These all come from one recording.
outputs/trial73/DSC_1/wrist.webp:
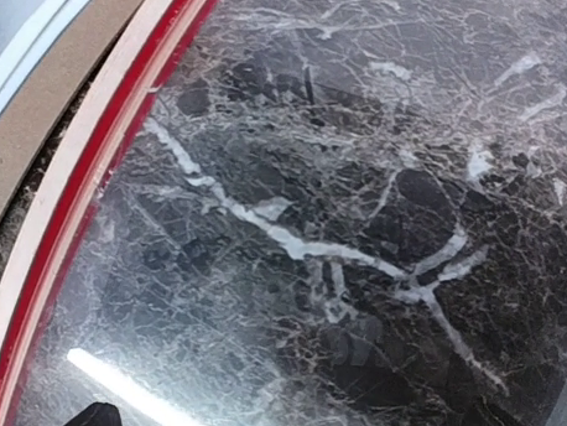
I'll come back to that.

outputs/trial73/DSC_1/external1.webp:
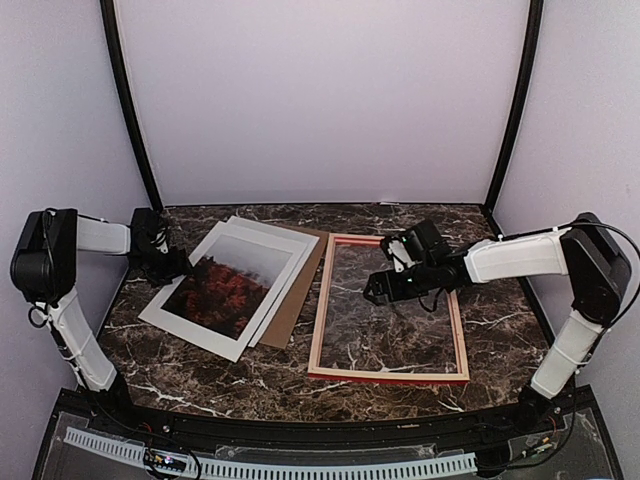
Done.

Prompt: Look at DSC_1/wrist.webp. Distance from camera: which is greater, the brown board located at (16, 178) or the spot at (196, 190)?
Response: the brown board located at (16, 178)

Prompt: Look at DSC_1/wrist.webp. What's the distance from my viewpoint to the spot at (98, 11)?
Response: roughly 0.197 m

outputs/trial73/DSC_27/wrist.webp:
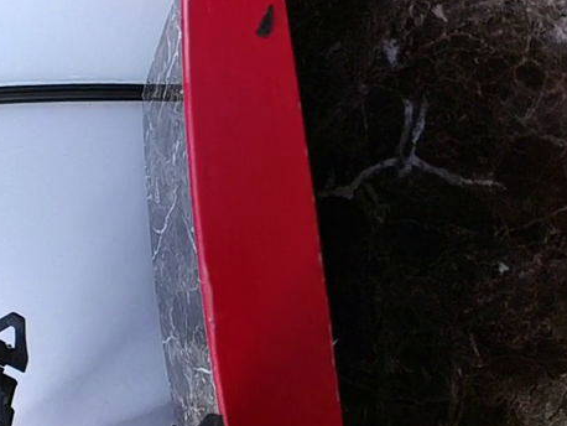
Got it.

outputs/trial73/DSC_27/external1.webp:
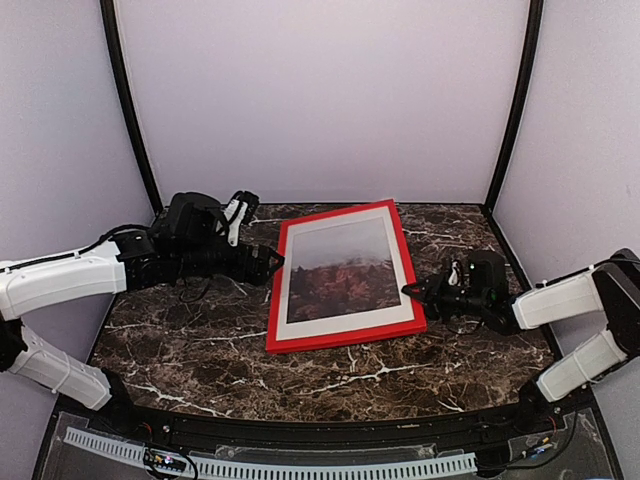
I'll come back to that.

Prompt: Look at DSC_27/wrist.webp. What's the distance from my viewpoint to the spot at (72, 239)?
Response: roughly 0.779 m

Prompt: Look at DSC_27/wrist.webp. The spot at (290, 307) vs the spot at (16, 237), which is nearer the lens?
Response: the spot at (290, 307)

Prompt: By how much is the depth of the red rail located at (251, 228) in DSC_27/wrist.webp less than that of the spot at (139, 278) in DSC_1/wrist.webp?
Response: 0.087 m

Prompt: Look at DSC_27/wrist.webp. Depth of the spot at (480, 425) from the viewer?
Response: roughly 0.131 m

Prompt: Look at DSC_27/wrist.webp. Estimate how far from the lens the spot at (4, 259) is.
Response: roughly 0.712 m

